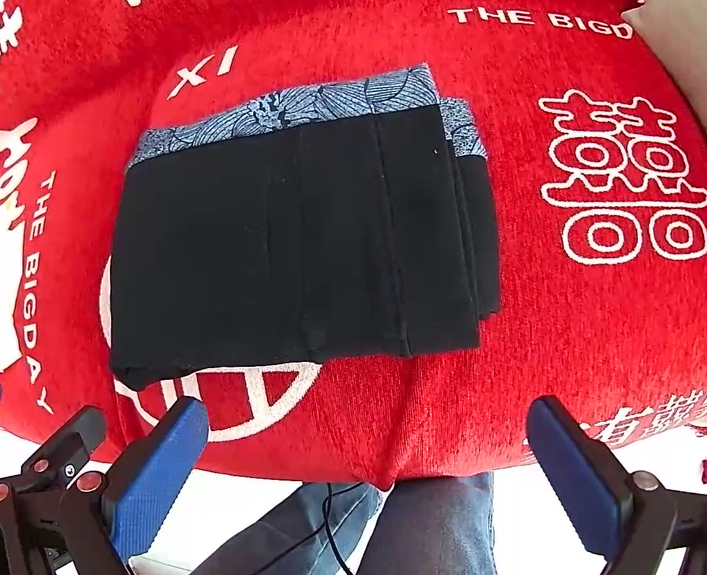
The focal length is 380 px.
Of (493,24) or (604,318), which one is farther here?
(493,24)

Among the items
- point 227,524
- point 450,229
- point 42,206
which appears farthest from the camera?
point 227,524

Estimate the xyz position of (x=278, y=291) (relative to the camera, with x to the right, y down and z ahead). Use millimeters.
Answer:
(-47, 2, 238)

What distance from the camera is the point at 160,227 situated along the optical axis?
26.2 centimetres

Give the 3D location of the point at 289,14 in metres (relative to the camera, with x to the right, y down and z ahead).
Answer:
(-0.081, -0.331, 0.374)

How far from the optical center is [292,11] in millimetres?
371

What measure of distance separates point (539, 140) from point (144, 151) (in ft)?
1.106

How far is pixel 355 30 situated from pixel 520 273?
0.309 m

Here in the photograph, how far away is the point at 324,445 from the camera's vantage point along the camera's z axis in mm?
303

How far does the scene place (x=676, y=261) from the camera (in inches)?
9.52

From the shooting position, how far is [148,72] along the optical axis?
1.391 ft

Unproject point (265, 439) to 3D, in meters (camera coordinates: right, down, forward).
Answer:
(-0.079, 0.134, 0.314)

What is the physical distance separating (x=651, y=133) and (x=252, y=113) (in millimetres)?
364

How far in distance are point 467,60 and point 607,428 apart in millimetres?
371

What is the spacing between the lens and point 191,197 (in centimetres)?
26.0

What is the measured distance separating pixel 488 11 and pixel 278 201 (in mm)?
330

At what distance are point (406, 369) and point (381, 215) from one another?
0.394 feet

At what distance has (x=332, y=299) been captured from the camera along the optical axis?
0.747ft

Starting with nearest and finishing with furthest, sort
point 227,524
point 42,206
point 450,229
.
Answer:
point 450,229
point 42,206
point 227,524

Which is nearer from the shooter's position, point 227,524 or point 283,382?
point 283,382

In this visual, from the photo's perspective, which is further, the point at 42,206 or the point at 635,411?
the point at 42,206

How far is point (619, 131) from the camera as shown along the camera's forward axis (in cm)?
27.1

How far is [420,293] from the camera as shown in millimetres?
216
